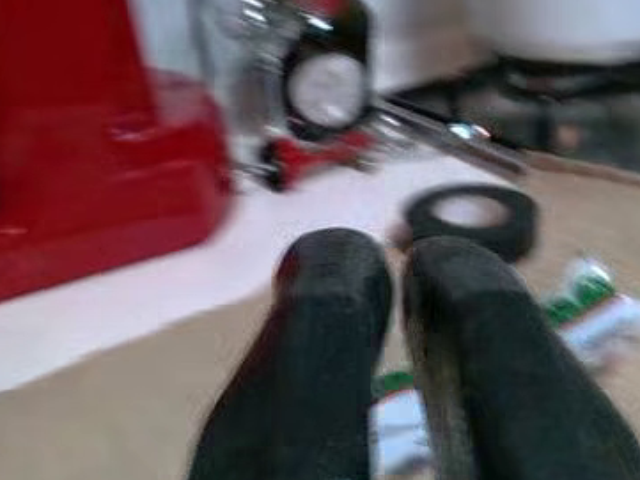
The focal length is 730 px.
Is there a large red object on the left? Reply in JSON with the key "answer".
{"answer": "yes"}
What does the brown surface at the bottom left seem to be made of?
Cardboard or brown paper
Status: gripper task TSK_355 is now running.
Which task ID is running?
TSK_355
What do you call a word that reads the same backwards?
A palindrome
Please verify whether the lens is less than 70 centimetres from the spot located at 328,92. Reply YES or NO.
YES
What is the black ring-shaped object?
It looks like a roll of black tape.
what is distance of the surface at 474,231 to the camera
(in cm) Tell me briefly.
Somewhere near 33.4 centimetres.
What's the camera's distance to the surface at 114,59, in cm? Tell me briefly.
I'd estimate 34.8 centimetres.
